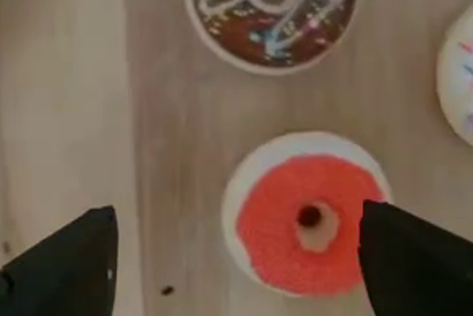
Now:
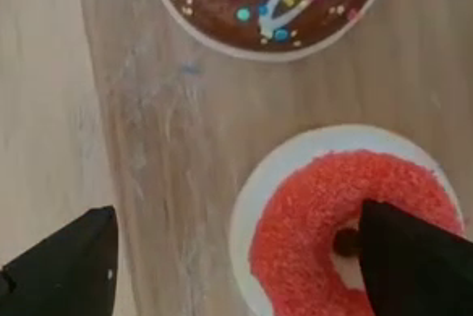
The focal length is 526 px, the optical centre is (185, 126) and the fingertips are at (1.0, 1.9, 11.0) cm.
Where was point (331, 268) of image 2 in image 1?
[294, 234]
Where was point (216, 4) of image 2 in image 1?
[236, 28]
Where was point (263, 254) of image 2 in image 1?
[246, 222]
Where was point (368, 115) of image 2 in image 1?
[332, 125]
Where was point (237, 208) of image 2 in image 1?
[229, 187]
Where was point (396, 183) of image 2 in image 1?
[348, 180]
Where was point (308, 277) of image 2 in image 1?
[277, 240]
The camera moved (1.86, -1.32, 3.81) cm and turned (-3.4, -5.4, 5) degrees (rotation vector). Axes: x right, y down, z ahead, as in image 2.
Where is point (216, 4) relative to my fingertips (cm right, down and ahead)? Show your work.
Same point in image 1: (236, 28)
Lens distortion: small
Corrected for the turn = (236, 28) rotated by (3.4, 5.4, -5) degrees = (277, -13)
Shift in x = 277 - 216 = 61 px
Pixels from centre = 277 - 185 = 92 px
Depth = (focal length * move right - pixels from centre * move ahead) / shift = (526 * 1.86 - 92 * 3.81) / 61 = (978.36 - 350.52) / 61 = 627.84 / 61 = 10.3 cm
Right of the camera = (x - centre x) * depth / focal length = (216 - 185) * 10.3 / 526 = 0.6 cm
Down from the camera = (y - centre y) * depth / focal length = (4 - 126) * 10.3 / 526 = -2.4 cm
Offset = (right, down, depth) - fingertips = (0.6, -2.4, 10.3) - (1.0, 1.9, 11.0) = (-0.4, -4.3, -0.7) cm
Between the fingers? no
